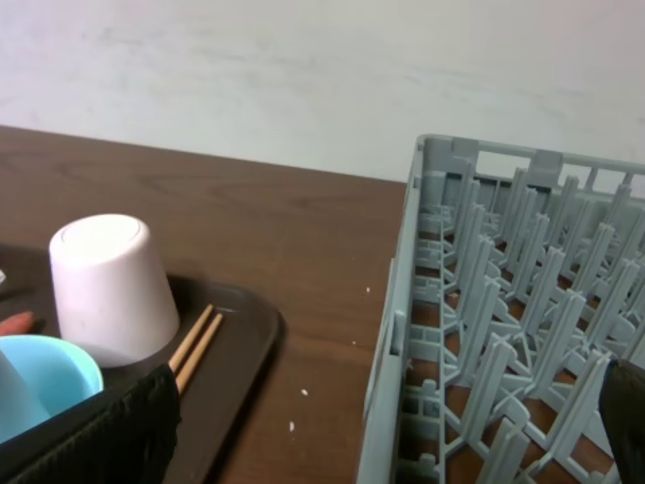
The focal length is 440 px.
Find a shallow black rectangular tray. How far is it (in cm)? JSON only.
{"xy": [231, 365], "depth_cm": 30.5}
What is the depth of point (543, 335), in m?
0.344
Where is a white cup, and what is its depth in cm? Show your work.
Position in the image: (118, 320)
Edges: (87, 218), (131, 362)
Size in the image = √((131 - 87)² + (362 - 218)²) = 151 px
Actual size ≈ 10.0 cm
Depth = focal length × actual size / size in the image = 440 × 10.0 / 151 = 29.1 cm
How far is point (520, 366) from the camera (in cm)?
31.2
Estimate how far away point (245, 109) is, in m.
0.589
